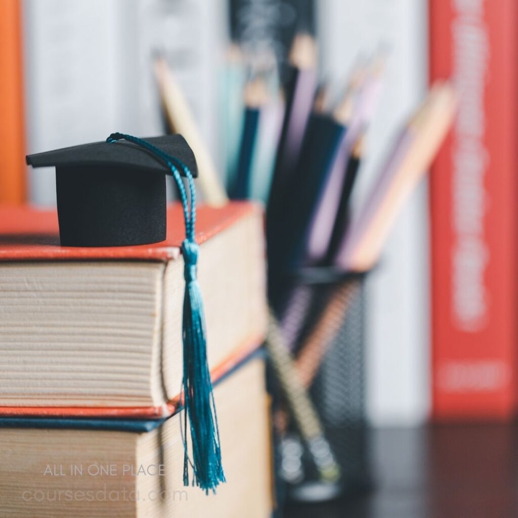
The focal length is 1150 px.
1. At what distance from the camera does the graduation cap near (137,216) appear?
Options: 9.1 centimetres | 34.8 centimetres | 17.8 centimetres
34.8 centimetres
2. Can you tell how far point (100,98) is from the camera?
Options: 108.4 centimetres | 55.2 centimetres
55.2 centimetres
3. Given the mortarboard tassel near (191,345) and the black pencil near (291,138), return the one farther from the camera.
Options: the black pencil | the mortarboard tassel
the black pencil
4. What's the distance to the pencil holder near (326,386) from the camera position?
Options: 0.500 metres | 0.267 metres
0.500 metres
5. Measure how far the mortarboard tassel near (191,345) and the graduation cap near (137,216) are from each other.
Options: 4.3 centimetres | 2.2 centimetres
4.3 centimetres
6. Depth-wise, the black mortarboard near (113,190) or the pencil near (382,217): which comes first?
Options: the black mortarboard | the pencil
the black mortarboard
